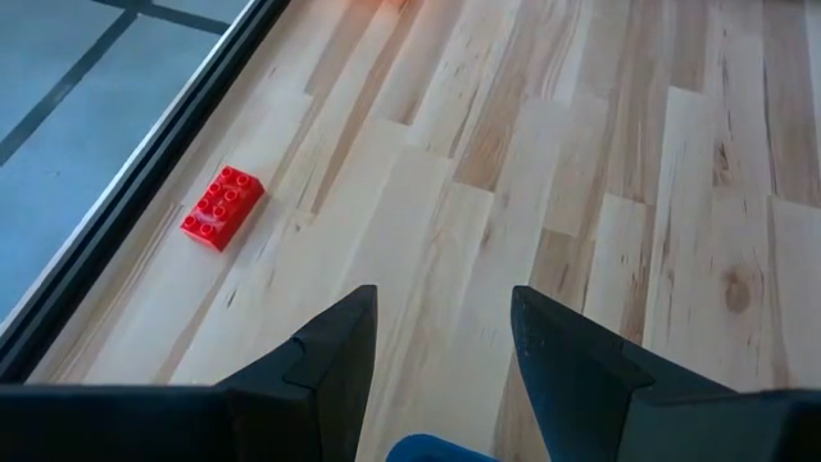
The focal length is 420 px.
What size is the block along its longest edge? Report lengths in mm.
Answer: around 62 mm
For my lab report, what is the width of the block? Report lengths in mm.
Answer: Just about 36 mm.
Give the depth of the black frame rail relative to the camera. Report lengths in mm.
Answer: Maybe 287 mm.
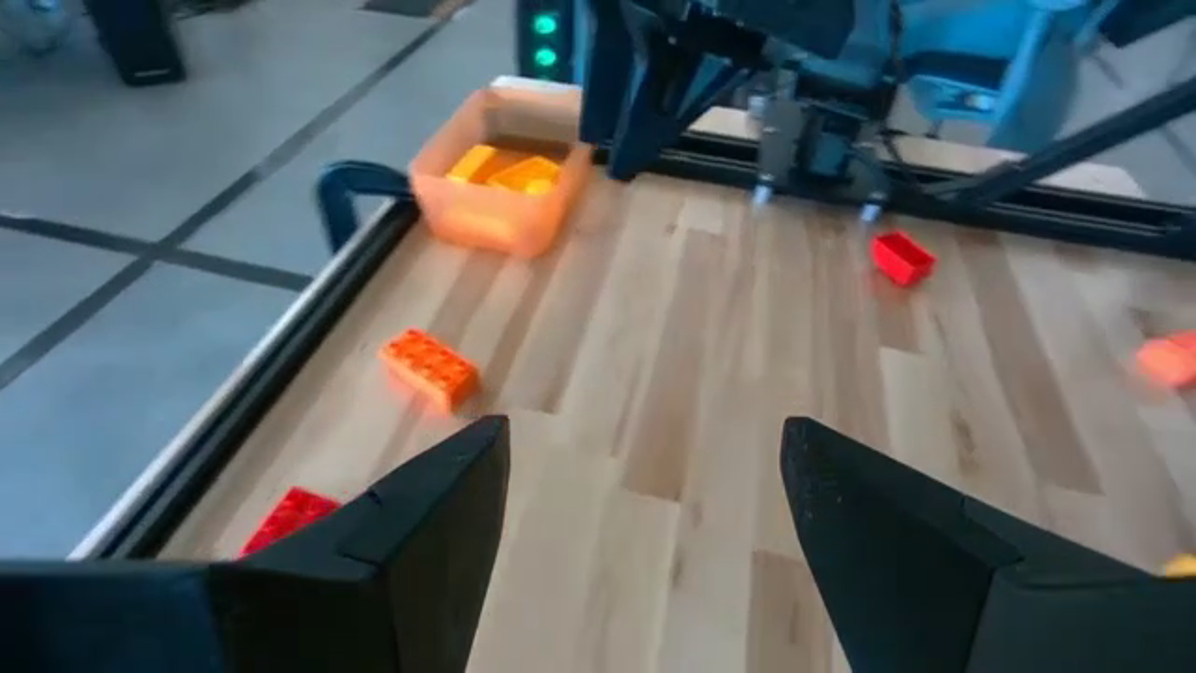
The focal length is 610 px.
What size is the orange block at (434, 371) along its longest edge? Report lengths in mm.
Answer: around 65 mm
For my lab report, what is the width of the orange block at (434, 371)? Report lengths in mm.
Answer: Just about 33 mm.
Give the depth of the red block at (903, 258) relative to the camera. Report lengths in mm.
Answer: Maybe 518 mm.
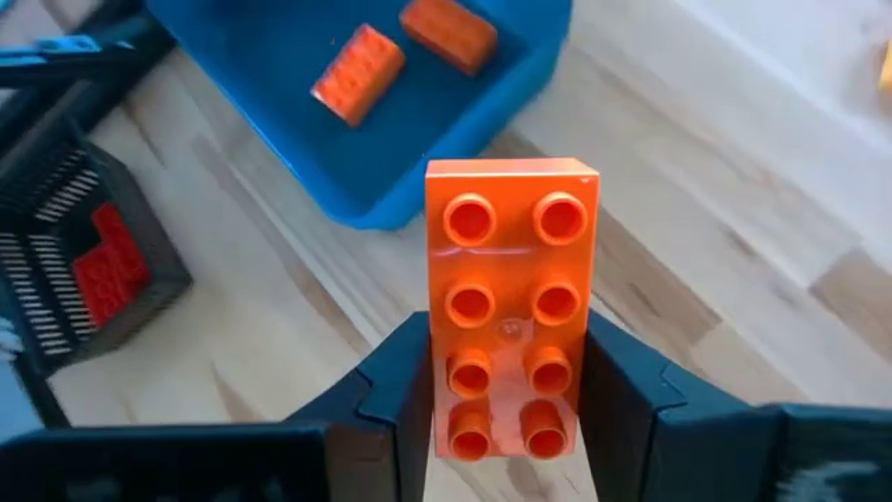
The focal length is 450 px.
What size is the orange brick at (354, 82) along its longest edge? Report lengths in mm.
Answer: around 65 mm
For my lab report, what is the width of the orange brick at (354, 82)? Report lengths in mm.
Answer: Just about 40 mm.
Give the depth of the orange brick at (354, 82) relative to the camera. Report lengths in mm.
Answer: Maybe 317 mm.
